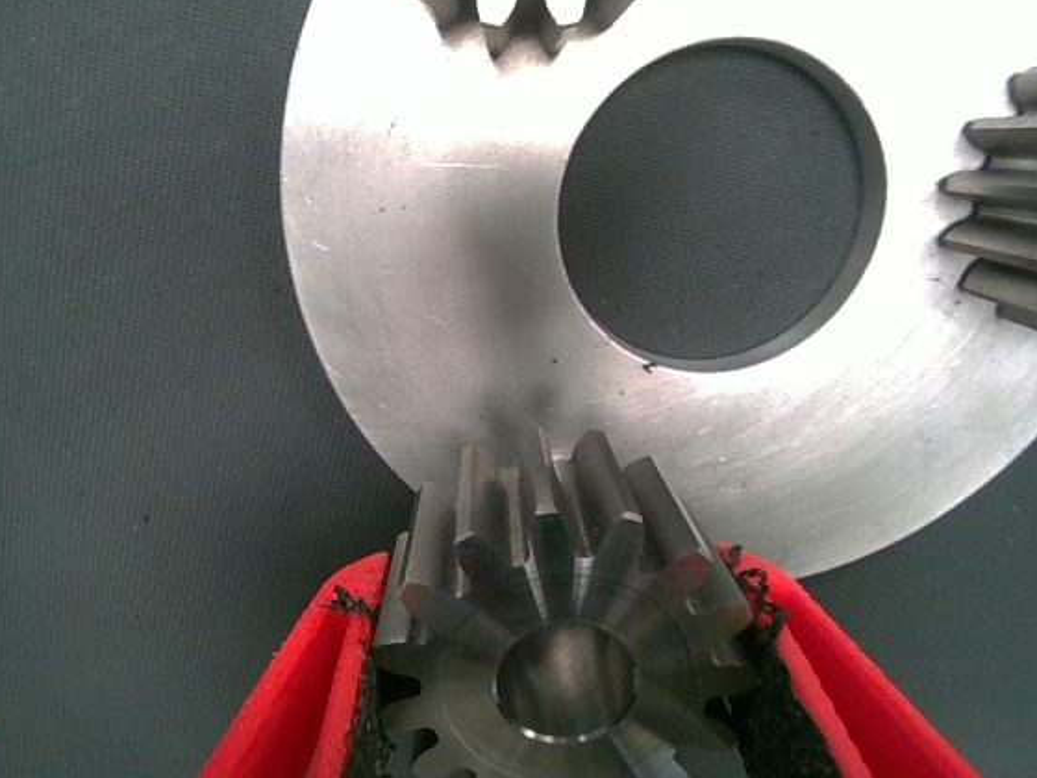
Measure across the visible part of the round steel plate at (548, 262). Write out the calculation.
Physical size ≈ 10.6 cm
Edge pixels: (291, 262), (962, 262)
Apparent size = 962 - 291 = 671 px
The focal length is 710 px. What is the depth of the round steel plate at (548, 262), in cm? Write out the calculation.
Distance from the camera = focal length × physical size / apparent size = 710 × 10.6 / 671 = 11.2 cm
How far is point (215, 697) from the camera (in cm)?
15.0
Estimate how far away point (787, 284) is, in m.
0.119
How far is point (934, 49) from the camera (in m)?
0.102
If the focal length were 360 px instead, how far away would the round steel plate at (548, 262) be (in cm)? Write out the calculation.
Distance from the camera = focal length × physical size / apparent size = 360 × 10.6 / 671 = 5.7 cm
